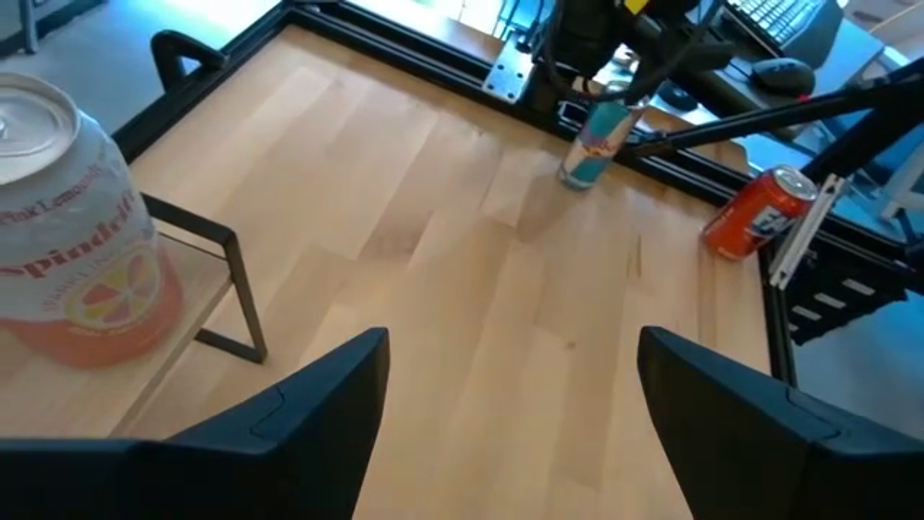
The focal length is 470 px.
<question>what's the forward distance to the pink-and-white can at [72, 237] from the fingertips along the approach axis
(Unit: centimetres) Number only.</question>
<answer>5.1</answer>
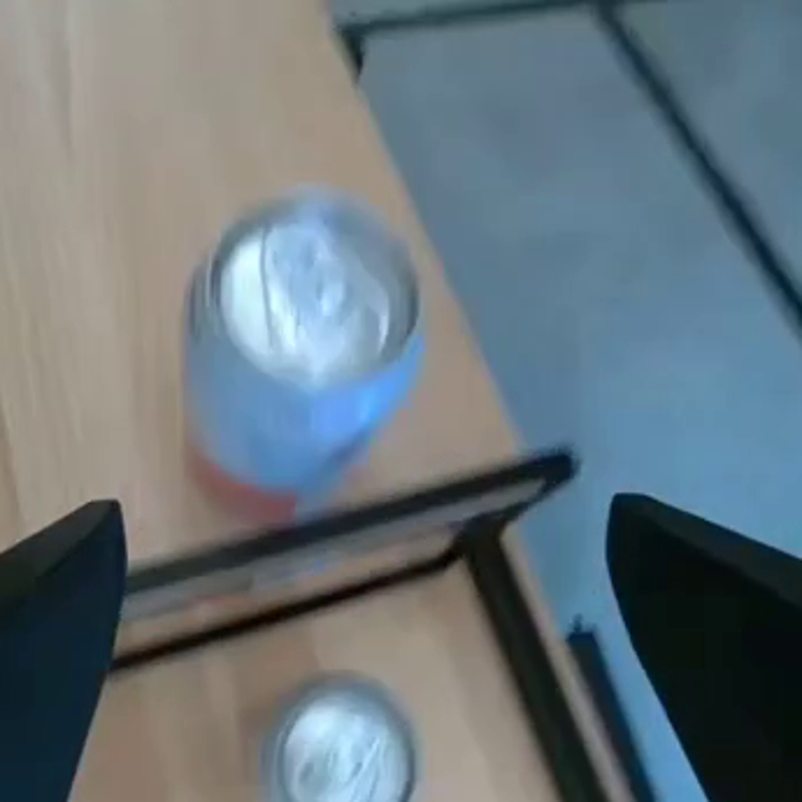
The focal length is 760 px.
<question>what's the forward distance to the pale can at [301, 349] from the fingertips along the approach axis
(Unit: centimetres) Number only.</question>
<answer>8.2</answer>
